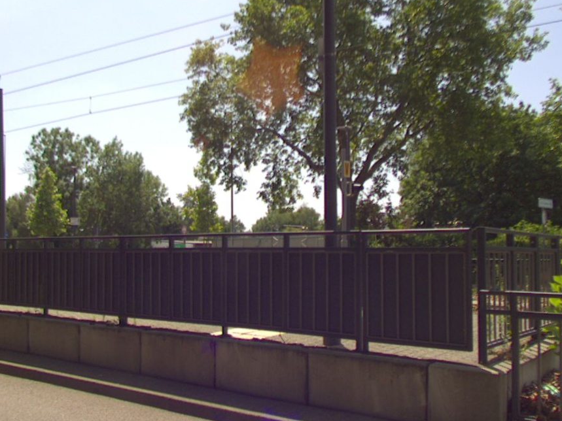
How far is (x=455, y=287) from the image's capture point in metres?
4.88

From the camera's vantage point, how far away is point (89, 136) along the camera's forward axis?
7731 centimetres

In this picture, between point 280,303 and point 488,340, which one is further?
point 280,303

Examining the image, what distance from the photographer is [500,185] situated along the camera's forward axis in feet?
202

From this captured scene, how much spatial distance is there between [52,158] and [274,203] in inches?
1860

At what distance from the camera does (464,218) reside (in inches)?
2275

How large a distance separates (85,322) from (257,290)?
2.43 meters

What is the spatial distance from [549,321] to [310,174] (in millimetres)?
30850

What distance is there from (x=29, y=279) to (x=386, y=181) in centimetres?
3088

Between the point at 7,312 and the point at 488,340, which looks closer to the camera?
the point at 488,340

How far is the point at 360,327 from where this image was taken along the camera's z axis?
17.2ft

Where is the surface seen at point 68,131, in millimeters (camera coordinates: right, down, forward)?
(-25759, -9332, 77030)

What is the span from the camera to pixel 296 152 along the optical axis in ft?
114

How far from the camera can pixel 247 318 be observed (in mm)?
5869

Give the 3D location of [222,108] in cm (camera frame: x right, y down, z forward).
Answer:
(-329, -547, 3615)

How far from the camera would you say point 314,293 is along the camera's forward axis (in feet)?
18.1

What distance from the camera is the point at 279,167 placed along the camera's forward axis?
36879 mm

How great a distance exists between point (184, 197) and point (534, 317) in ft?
134

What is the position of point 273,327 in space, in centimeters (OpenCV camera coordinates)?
(-7, 100, 572)

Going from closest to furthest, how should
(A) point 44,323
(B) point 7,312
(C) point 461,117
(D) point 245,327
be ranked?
(D) point 245,327, (A) point 44,323, (B) point 7,312, (C) point 461,117

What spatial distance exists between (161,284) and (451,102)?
26546 mm

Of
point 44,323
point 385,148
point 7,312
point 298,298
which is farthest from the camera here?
point 385,148

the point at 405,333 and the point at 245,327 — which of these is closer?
the point at 405,333
